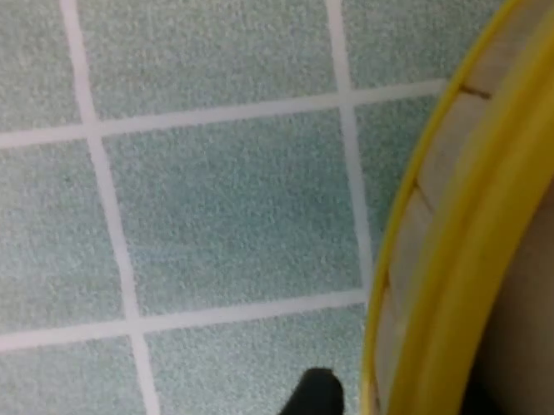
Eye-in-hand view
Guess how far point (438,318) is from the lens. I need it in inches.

3.1 in.

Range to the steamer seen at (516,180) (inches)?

2.9 in.

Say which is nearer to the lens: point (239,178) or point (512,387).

Point (512,387).

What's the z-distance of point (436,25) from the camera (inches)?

5.2 in.

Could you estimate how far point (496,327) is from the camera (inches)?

3.9 in.

